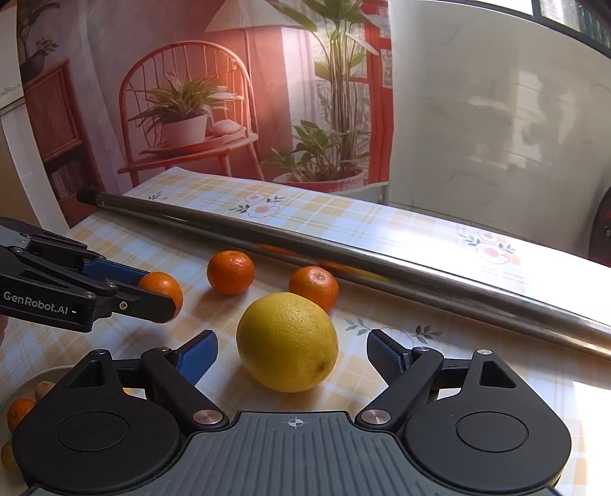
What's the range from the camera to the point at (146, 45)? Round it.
Roughly 54 cm
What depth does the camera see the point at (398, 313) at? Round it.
Roughly 20 cm
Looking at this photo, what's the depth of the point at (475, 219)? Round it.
Roughly 111 cm
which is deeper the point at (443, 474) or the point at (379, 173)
The point at (379, 173)
